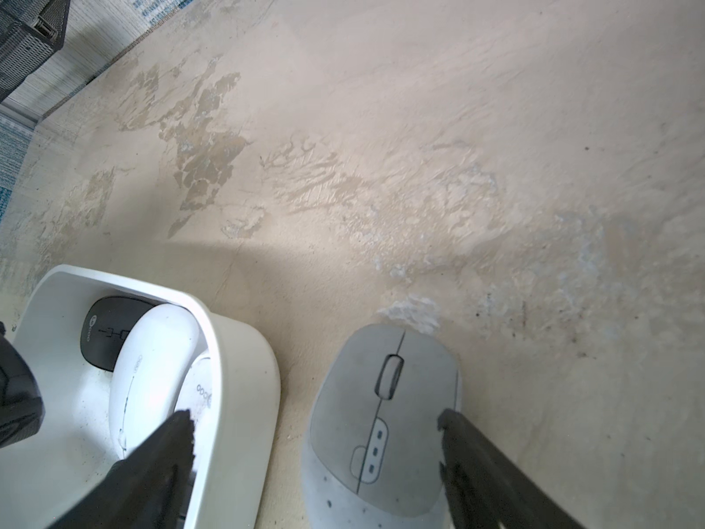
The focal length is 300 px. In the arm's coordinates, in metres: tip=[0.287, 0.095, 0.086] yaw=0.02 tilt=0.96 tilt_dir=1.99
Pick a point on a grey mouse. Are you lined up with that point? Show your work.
Grey mouse: at (383, 412)
Where the gripper would land if lowered vertically: (359, 422)
Gap right in the picture ≈ 0.010 m
Gap up in the picture ≈ 0.004 m
Picture right, in the arm's axes = (cos(yaw), sin(yaw)) = (cos(0.02), sin(0.02)) = (1.000, 0.020)
Picture up, in the arm's axes = (-sin(yaw), cos(yaw)) = (-0.020, 1.000)
Move = gap right · picture right + gap up · picture up = 0.010 · (1.000, 0.020) + 0.004 · (-0.020, 1.000) = (0.010, 0.004) m
New position = tip + move = (0.287, 0.095) + (0.010, 0.004) = (0.297, 0.099) m
Length of the move = √(0.010² + 0.004²) = 0.011 m
Lined up (within 0.02 m)? 0.011 < 0.02, so yes
